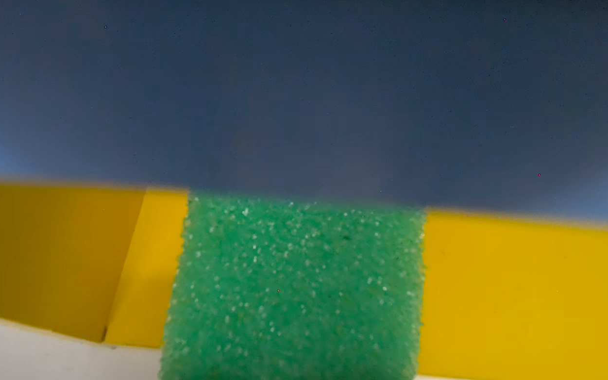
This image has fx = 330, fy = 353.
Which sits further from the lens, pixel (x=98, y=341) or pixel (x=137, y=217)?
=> Pixel (x=137, y=217), by depth.
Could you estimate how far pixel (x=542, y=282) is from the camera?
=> Pixel (x=542, y=282) sits about 14.2 cm away.
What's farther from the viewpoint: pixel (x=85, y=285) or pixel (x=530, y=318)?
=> Pixel (x=530, y=318) lies farther out.
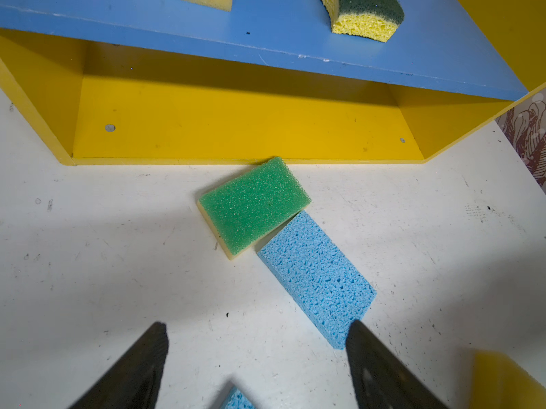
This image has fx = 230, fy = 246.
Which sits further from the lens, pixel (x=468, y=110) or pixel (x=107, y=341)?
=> Pixel (x=468, y=110), by depth.
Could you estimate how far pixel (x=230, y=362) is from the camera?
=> Pixel (x=230, y=362) sits about 20.6 cm away.
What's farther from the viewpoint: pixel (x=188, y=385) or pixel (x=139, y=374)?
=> Pixel (x=188, y=385) lies farther out.
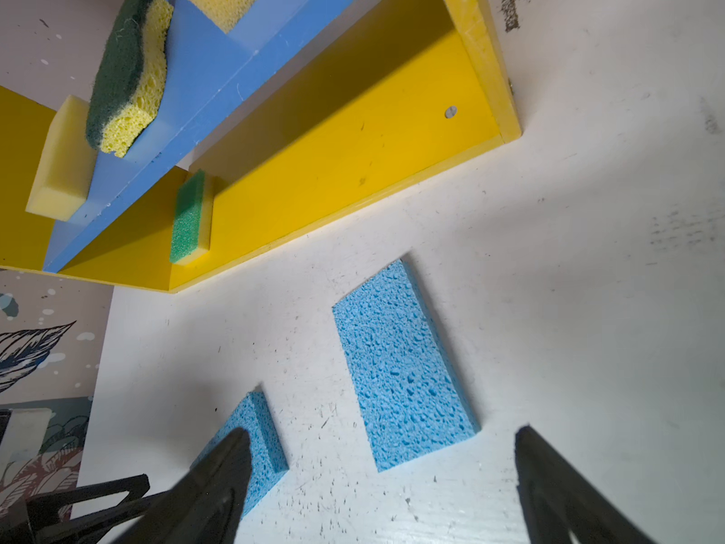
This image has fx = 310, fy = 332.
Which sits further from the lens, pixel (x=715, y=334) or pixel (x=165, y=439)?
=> Pixel (x=165, y=439), by depth.
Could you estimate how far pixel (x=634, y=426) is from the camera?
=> Pixel (x=634, y=426) sits about 14.1 cm away.
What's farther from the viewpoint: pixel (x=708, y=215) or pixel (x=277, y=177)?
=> Pixel (x=277, y=177) lies farther out.
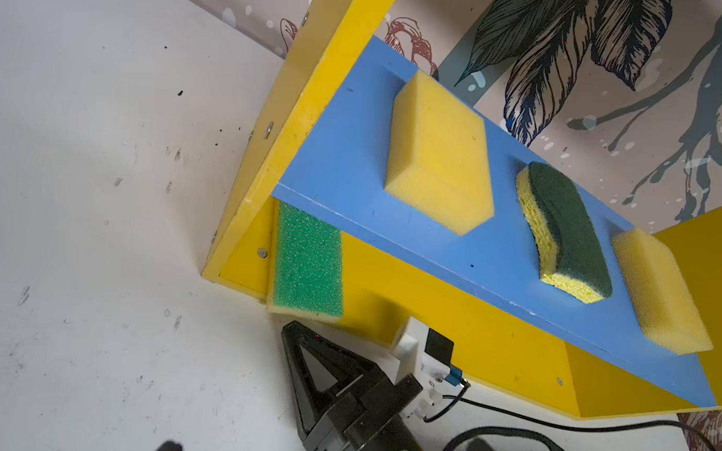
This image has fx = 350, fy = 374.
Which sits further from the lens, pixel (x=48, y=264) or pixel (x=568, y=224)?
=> Pixel (x=568, y=224), by depth.
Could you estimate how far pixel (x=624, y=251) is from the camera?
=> Pixel (x=624, y=251) sits about 41.3 cm away.
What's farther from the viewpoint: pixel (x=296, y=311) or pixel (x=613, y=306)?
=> Pixel (x=613, y=306) lies farther out.
